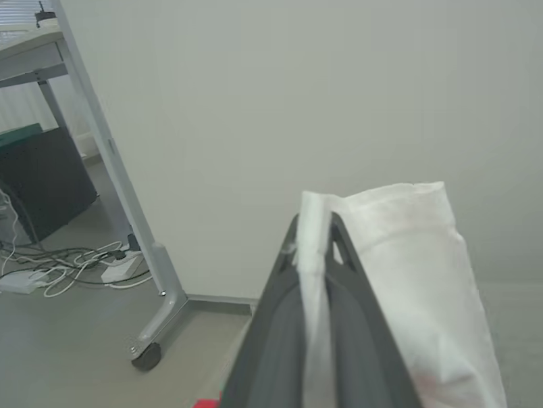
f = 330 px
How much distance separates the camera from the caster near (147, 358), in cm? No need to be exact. The caster near (147, 358) sits about 85 cm away.
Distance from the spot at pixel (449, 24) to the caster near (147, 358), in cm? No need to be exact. The distance is about 93 cm.
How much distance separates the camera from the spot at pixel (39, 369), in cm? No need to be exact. Depth: 94 cm.
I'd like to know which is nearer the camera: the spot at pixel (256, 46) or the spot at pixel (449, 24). The spot at pixel (449, 24) is nearer.
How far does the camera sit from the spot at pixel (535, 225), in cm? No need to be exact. It's 50 cm away.
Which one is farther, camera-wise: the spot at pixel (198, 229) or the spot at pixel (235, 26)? That would be the spot at pixel (198, 229).
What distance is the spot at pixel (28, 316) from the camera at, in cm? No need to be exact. About 118 cm.
